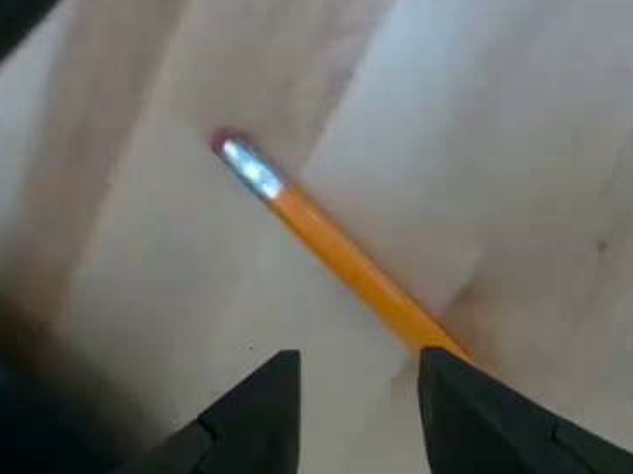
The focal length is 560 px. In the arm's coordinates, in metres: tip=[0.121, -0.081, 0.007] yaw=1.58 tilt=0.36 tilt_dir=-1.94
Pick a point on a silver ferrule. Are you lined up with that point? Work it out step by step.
Silver ferrule: at (251, 168)
Going straight down, the gripper lands at: (389, 338)
Gap right in the picture ≈ -0.034 m
Gap up in the picture ≈ 0.039 m
Picture right, in the arm's axes = (cos(yaw), sin(yaw)) = (cos(1.58), sin(1.58)) = (-0.009, 1.000)
Picture up, in the arm's axes = (-sin(yaw), cos(yaw)) = (-1.000, -0.009)
Move = gap right · picture right + gap up · picture up = -0.034 · (-0.009, 1.000) + 0.039 · (-1.000, -0.009) = (-0.039, -0.034) m
New position = tip + move = (0.121, -0.081) + (-0.039, -0.034) = (0.082, -0.115) m
Distance to move = √((-0.039)² + (-0.034)²) = 0.052 m
Lined up (within 0.02 m)? 0.052 ≥ 0.02, so no
